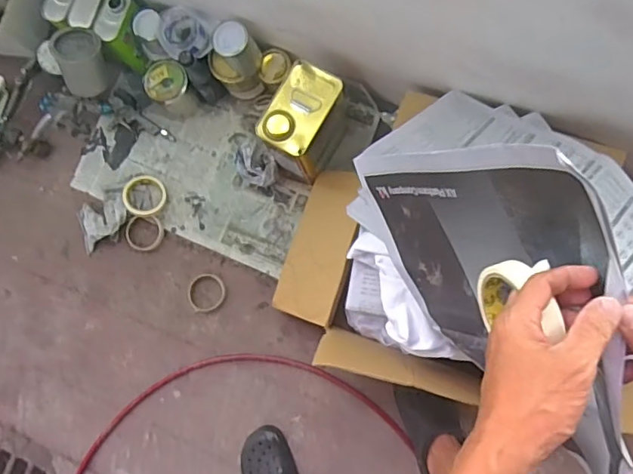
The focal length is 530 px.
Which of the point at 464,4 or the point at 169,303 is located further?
the point at 169,303

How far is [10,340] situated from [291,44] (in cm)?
94.4

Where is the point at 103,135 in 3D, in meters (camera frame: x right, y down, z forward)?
(-0.520, -0.247, 1.289)

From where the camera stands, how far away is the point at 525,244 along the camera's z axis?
0.496 meters

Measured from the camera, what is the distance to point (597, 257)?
0.397m

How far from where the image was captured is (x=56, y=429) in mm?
1239

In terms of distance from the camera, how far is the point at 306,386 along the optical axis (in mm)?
1165

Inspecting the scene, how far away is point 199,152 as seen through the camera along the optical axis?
125.8 centimetres

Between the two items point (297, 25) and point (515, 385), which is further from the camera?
point (297, 25)

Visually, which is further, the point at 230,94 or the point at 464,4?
the point at 230,94

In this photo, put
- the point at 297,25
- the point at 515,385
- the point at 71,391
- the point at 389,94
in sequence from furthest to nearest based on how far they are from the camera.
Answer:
the point at 71,391 > the point at 389,94 > the point at 297,25 > the point at 515,385

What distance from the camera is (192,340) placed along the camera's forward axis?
47.46 inches

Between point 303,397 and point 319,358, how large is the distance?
297 mm

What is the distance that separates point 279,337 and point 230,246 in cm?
23.8

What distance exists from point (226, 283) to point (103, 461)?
493 millimetres

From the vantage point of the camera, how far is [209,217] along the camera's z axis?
48.89 inches

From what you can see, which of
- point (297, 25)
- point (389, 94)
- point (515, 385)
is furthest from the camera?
point (389, 94)

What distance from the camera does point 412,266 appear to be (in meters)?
0.727

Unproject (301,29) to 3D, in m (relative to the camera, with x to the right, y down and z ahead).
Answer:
(-0.029, -0.388, 0.990)

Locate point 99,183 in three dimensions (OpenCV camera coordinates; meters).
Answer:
(-0.525, -0.131, 1.281)

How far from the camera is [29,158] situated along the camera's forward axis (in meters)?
1.303

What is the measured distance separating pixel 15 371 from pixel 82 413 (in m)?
0.189

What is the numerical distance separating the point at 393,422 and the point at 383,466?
0.095 m
